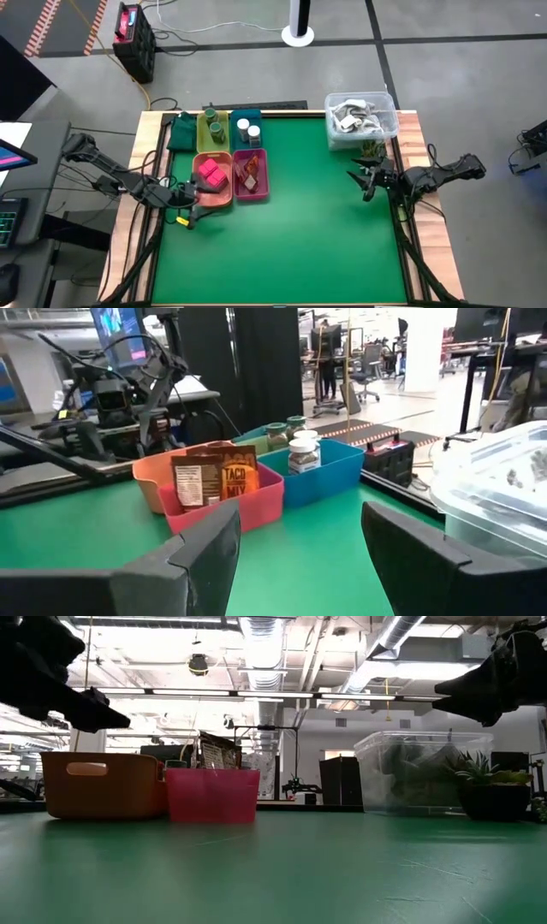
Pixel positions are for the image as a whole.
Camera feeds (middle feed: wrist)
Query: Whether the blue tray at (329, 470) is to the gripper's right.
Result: Yes
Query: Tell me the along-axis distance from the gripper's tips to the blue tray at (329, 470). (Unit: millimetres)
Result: 357 mm
